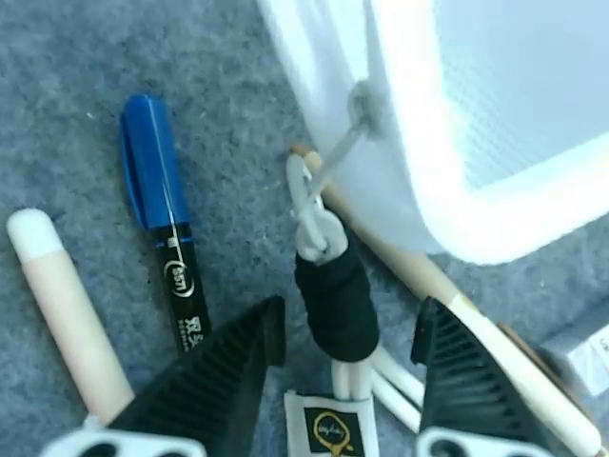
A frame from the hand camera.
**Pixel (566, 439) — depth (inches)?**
5.1 in.

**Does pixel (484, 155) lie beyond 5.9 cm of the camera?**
Yes.

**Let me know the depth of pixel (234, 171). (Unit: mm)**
136 mm.

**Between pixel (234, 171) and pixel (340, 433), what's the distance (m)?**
0.084 m.

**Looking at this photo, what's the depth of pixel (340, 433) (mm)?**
123 mm.

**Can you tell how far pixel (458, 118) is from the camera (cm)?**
14.1 cm.

